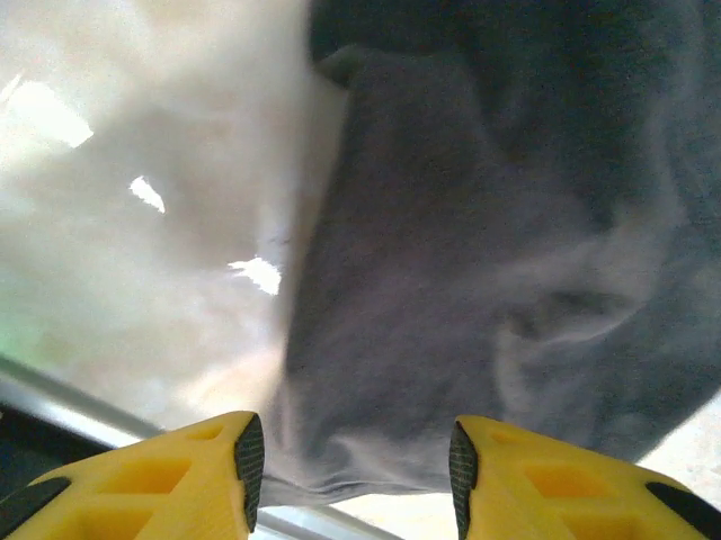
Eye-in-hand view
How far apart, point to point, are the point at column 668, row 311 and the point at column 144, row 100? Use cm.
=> 18.7 cm
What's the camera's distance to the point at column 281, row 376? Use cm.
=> 14.6 cm
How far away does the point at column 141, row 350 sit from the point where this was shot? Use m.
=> 0.130 m
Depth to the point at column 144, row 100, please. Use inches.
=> 3.8 in
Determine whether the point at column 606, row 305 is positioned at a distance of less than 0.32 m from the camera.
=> yes
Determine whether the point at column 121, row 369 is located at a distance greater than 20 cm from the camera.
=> no
